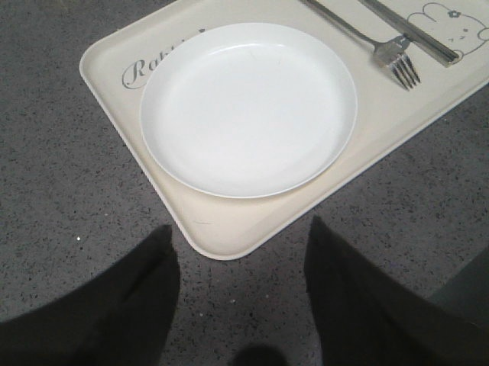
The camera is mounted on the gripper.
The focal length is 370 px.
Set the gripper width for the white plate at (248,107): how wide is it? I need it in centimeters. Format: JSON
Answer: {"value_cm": 18.4}
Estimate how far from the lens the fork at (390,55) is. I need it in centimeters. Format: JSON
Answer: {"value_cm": 34.0}
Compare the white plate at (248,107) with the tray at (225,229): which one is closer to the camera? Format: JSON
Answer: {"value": "tray"}
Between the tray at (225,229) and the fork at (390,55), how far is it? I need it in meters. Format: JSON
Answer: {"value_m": 0.215}
